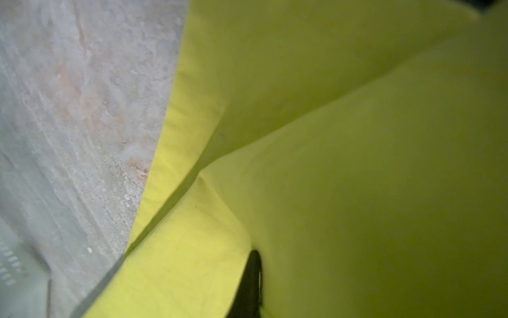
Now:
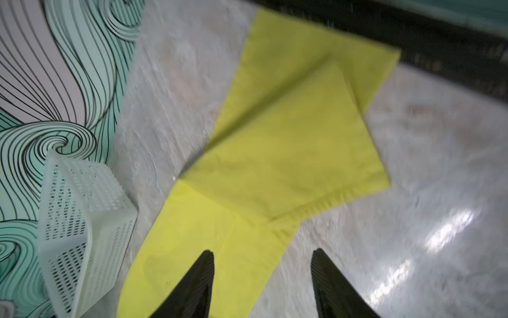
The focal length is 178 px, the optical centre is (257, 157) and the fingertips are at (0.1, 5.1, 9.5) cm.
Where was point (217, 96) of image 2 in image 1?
[141, 133]
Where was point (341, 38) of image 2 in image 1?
out of view
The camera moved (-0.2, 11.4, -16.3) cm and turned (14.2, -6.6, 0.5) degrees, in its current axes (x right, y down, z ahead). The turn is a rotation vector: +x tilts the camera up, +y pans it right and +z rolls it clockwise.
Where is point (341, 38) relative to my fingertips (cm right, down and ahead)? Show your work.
Match in image 1: out of view, so can't triangulate
Depth ≈ 21.4 cm
Right of the camera ≈ 10.1 cm
Down from the camera ≈ -13.3 cm
Offset = (right, down, depth) - fingertips = (10.1, -13.3, 21.4) - (0.1, 5.1, 9.5) = (10.0, -18.4, 11.9) cm
Is that point where the fingertips would close? no
